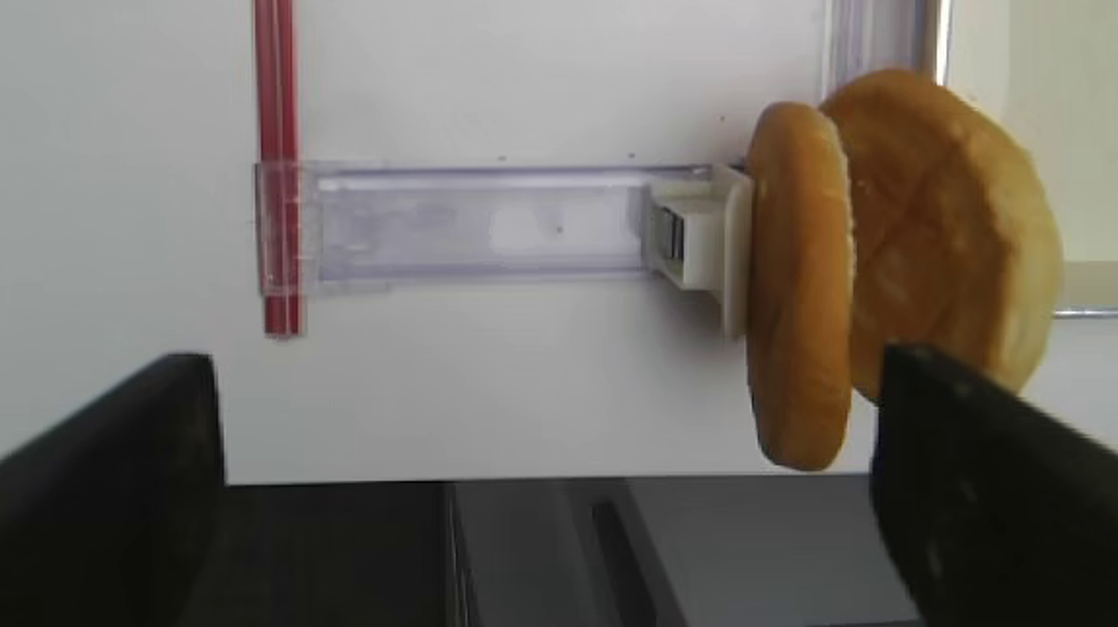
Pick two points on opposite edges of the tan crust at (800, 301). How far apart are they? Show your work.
Physical size ≈ 8.3 cm
Endpoints: (800, 106), (800, 468)
Apparent size = 468 - 106 = 362 px
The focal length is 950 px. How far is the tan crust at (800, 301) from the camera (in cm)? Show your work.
Distance = focal length × physical size / apparent size = 950 × 8.3 / 362 = 21.8 cm
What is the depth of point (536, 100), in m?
0.280
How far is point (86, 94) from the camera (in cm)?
27.0
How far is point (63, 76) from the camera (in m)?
0.269
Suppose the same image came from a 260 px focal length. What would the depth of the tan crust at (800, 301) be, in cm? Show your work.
Distance = focal length × physical size / apparent size = 260 × 8.3 / 362 = 6.0 cm
